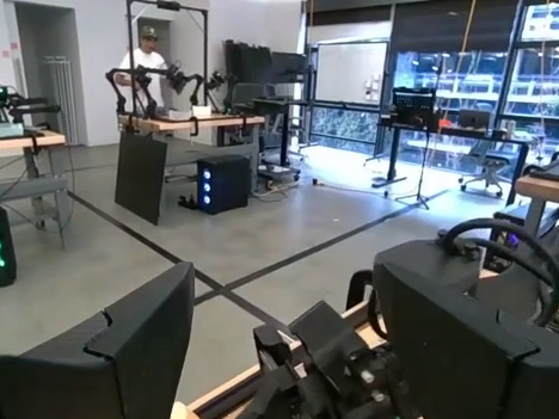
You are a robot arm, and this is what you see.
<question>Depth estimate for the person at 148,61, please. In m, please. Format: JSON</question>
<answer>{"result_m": 3.47}</answer>
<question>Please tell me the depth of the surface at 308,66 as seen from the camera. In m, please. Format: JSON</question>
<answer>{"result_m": 4.25}</answer>
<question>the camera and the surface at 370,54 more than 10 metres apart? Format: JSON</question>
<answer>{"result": false}</answer>
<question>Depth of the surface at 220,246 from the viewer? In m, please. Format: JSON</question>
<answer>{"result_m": 2.87}</answer>
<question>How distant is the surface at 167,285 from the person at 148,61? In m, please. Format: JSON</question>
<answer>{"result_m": 3.84}</answer>
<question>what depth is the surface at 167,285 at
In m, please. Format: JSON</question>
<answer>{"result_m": 0.09}</answer>
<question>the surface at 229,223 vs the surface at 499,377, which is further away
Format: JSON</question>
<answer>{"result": "surface at 229,223"}</answer>
